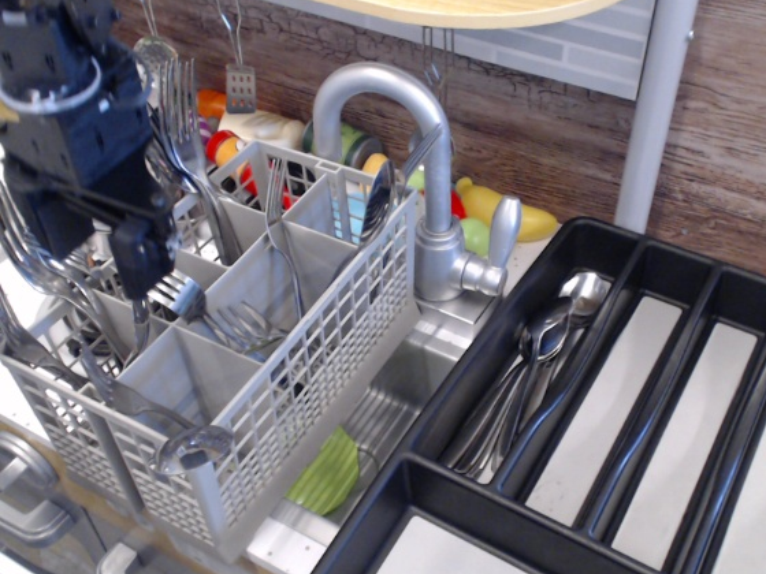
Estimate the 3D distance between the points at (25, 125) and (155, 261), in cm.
8.4
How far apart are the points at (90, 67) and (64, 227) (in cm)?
10.4
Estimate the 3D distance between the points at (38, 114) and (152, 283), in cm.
10.5
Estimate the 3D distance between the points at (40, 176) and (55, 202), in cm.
2.2
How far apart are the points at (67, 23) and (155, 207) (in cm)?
7.7
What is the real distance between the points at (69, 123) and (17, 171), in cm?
6.6
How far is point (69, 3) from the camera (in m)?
0.30
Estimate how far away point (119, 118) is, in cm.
35.8
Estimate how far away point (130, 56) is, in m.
0.35
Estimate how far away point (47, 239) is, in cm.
40.4
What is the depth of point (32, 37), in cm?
30.6
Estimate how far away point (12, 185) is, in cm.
37.9
